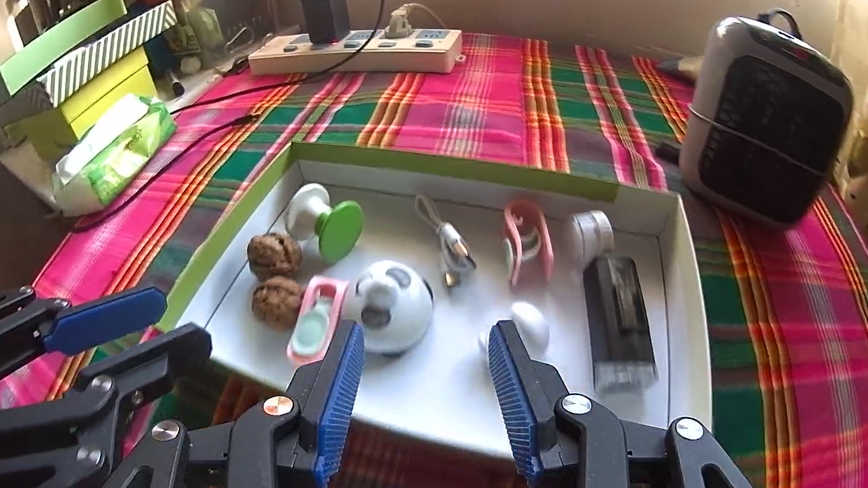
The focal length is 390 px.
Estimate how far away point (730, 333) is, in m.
0.16
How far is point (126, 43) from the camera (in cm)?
32.4
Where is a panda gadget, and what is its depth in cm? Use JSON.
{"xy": [394, 305], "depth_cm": 16.7}
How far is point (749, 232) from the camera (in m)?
0.20
